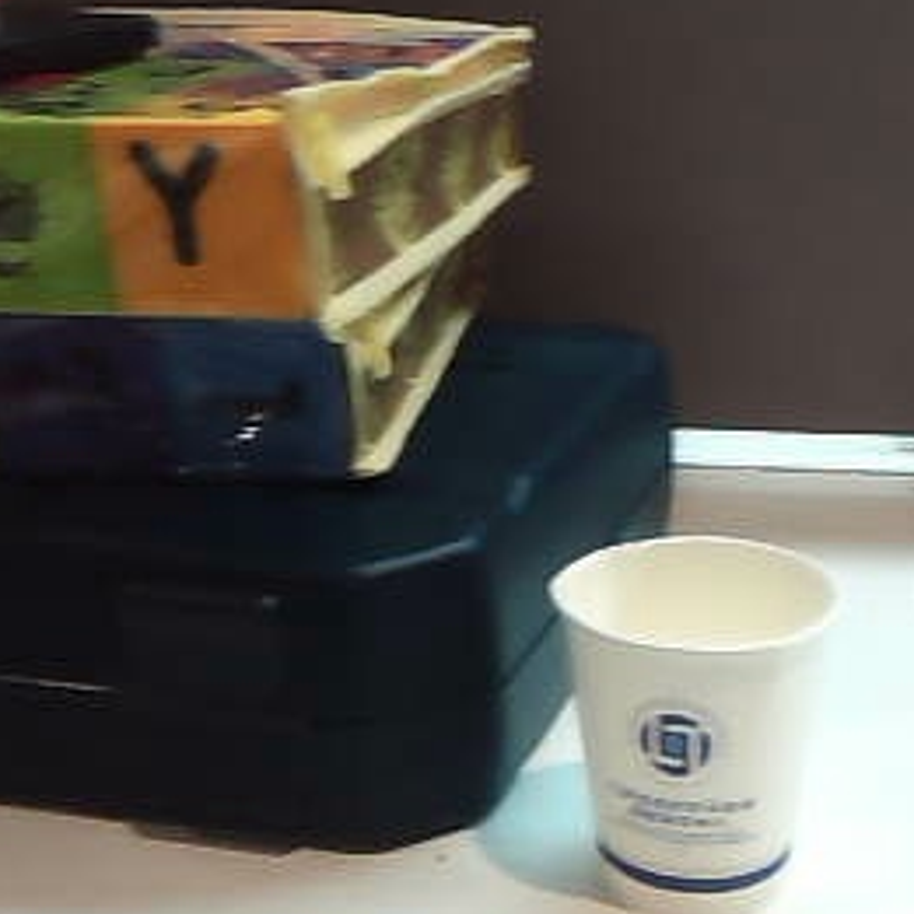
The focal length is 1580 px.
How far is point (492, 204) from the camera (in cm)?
59.4
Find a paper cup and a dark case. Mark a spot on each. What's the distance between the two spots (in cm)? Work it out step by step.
Paper cup: at (667, 653), depth ≈ 37.8 cm
Dark case: at (323, 663), depth ≈ 42.2 cm
Gap in the image plane ≈ 9.2 cm
Depth gap = 42.2 - 37.8 = 4.4 cm
Straight-line distance = √(gap in the image plane² + depth gap²) = √(9.2² + 4.4²) = 10.2 cm
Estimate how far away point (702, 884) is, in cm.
41.4
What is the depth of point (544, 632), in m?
0.484
